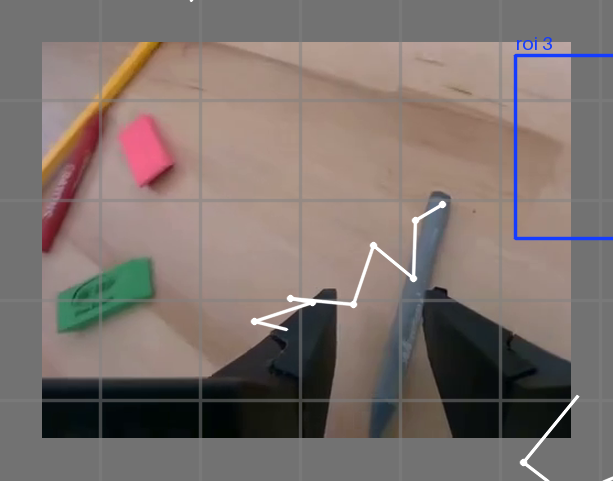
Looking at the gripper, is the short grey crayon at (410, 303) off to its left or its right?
Right.
